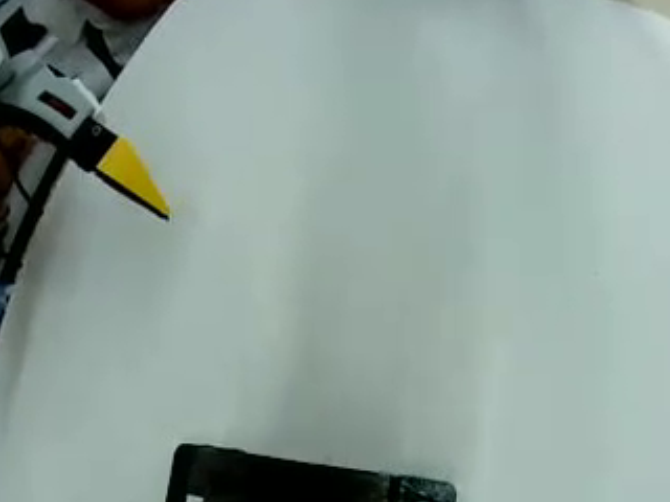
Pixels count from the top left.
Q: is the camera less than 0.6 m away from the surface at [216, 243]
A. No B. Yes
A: B.
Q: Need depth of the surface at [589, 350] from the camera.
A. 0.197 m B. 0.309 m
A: A.
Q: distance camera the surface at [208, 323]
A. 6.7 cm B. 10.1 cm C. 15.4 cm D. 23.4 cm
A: D.
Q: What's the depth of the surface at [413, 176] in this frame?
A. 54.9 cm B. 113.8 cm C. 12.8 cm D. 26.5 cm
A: D.
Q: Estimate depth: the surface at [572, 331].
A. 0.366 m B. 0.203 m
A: B.
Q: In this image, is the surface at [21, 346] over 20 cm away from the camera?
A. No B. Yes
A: B.
